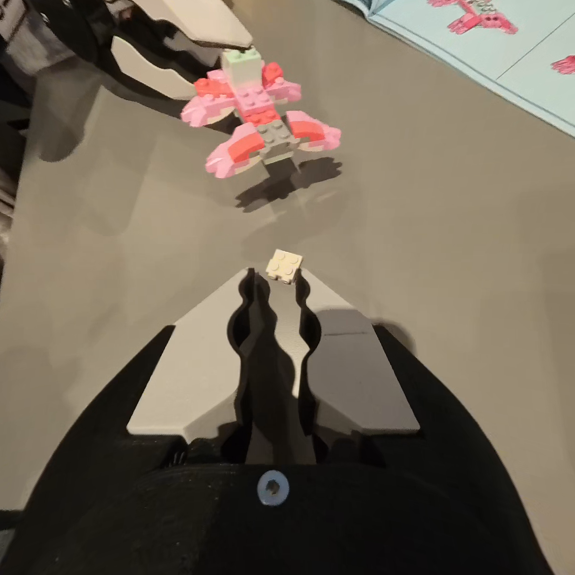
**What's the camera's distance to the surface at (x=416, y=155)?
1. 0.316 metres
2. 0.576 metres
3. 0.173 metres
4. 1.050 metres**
3. 0.173 metres

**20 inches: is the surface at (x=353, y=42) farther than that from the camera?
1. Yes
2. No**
2. No

